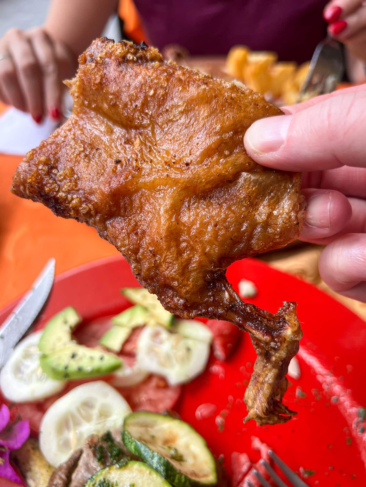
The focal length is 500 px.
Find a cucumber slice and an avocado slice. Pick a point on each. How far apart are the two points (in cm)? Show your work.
Cucumber slice: at (171, 354), depth ≈ 31.1 cm
Avocado slice: at (70, 351), depth ≈ 30.5 cm
Difference across the image ≈ 6.2 cm
Depth difference = 31.1 - 30.5 = 0.6 cm
Total distance = √(difference across the image² + depth difference²) = √(6.2² + 0.6²) = 6.2 cm
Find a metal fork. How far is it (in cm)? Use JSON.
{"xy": [323, 69], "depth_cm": 42.3}
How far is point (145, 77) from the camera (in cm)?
21.7
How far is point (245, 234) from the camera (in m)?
0.21
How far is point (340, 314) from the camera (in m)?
0.31
